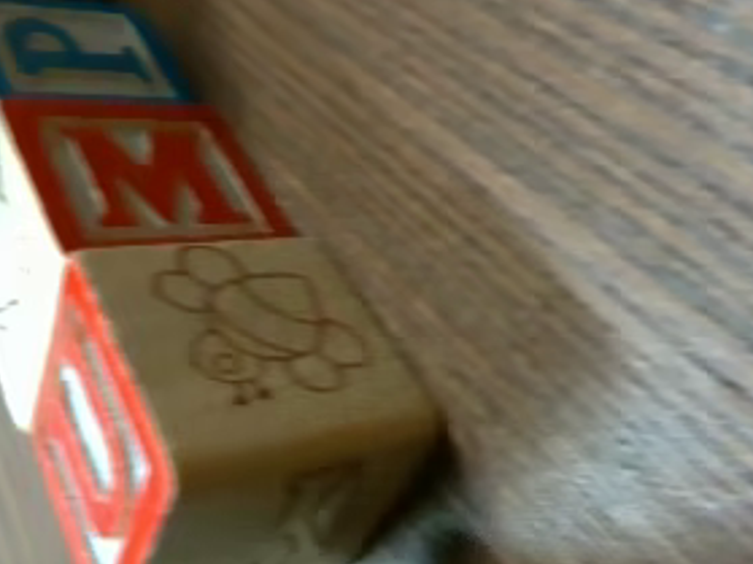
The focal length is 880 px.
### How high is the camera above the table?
6.0 cm.

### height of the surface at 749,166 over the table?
0.0 cm.

